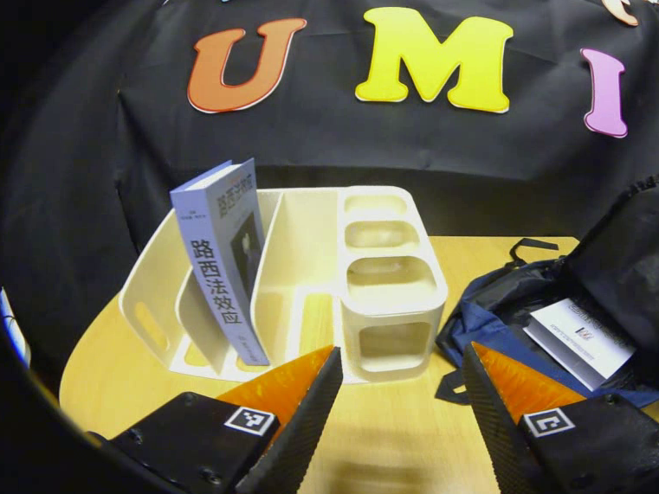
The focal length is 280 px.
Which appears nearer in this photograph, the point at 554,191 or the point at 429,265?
the point at 429,265

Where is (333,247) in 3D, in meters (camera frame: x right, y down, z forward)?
(0.006, 0.002, 0.422)

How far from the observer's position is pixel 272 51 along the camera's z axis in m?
0.472

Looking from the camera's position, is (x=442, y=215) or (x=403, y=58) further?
(x=442, y=215)

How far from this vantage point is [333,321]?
388mm

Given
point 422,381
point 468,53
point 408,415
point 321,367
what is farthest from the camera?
point 468,53

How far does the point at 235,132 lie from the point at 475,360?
655 millimetres

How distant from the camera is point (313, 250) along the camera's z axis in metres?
0.430

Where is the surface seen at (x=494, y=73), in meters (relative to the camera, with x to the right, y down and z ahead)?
(0.317, -0.429, 0.395)

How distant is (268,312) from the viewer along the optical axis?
30.5 cm

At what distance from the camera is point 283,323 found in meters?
0.373

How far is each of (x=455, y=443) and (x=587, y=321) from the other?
0.923 feet

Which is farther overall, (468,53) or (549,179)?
(549,179)

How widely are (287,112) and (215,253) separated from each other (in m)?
0.460

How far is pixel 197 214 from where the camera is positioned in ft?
0.668

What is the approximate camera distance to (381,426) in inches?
8.47

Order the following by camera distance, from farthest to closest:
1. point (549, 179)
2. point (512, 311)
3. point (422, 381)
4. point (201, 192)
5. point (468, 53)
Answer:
point (549, 179) > point (468, 53) > point (512, 311) > point (422, 381) > point (201, 192)

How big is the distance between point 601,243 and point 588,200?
0.429 metres

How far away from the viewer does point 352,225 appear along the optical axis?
0.319 meters

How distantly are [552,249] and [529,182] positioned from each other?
0.206 meters

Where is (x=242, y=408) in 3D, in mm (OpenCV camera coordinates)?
(-36, 63, 78)

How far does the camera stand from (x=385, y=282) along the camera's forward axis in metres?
0.267

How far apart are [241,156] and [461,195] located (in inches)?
20.38
